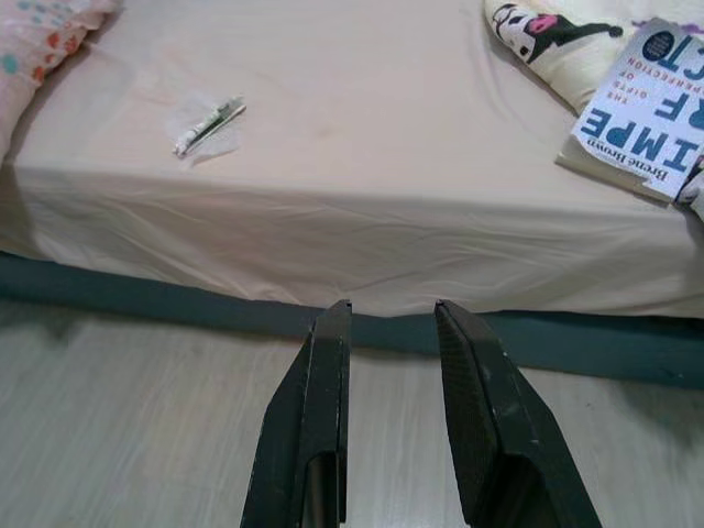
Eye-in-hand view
How far does the camera sit from the book seen at x=644, y=109?
A. 0.283 m B. 0.544 m
B
What's the depth to the point at x=97, y=329?
A. 0.463 m B. 4.230 m C. 0.968 m D. 2.023 m
C
How far away from the viewer does the point at x=580, y=415 sit?
A. 0.135 m B. 0.244 m C. 0.802 m D. 0.442 m
C
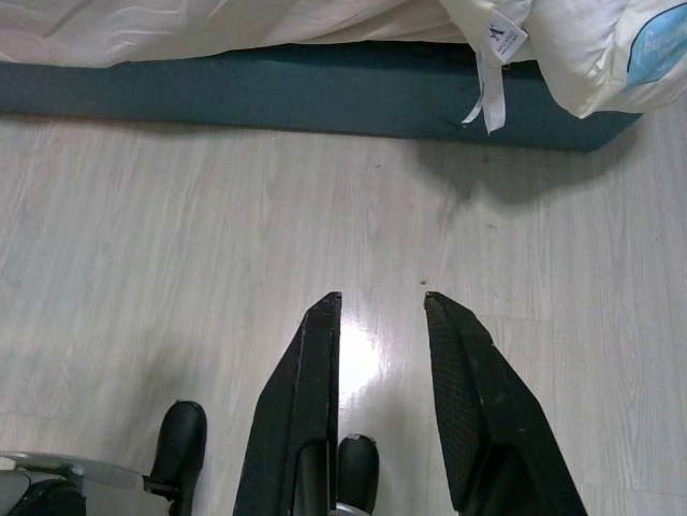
How far does the camera sit from the white care label seen at x=490, y=63?
A. 0.414 m B. 0.150 m C. 0.295 m D. 0.210 m
A
What's the depth to the point at x=578, y=397?
A. 1.078 m B. 0.641 m
B
How far away from the viewer does the point at x=452, y=198 sit?
A. 1.059 m B. 2.185 m C. 1.521 m D. 0.738 m
D
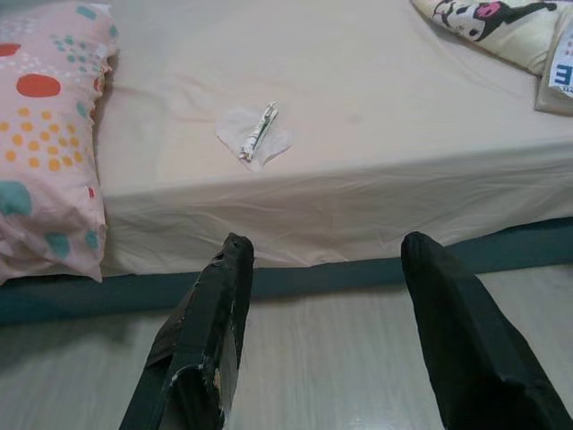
How far does the camera sit from the point at x=214, y=373?
A. 0.066 m B. 0.040 m C. 0.024 m
A
What's the depth to the point at x=480, y=184?
A. 0.286 m B. 0.609 m
B
How far away from the viewer does the point at x=52, y=377 sit?
A. 0.406 m B. 0.849 m
B
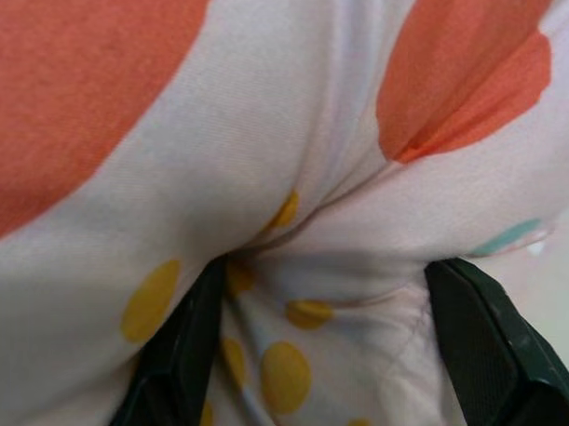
How far does the camera sit from the pillow seen at x=298, y=233?
A. 0.048 m B. 0.158 m C. 0.087 m D. 0.287 m
C
What's the depth to the point at x=505, y=337?
A. 0.044 m B. 0.070 m
B
How far away from the viewer does the point at x=227, y=323 sit?
A. 0.101 m B. 0.059 m
A
